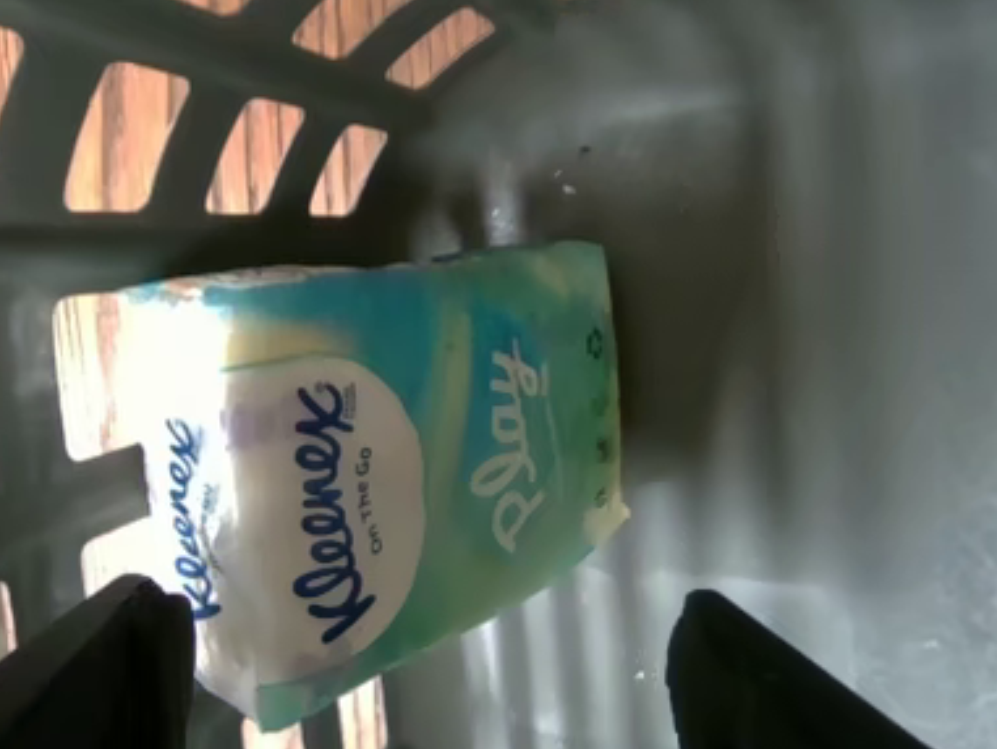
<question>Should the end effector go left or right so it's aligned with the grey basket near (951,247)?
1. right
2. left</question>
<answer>1</answer>
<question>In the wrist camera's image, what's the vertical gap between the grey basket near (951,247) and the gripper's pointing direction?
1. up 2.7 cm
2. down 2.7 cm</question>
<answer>1</answer>
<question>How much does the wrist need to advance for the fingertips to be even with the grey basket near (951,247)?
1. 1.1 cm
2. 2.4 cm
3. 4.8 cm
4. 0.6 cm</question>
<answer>3</answer>
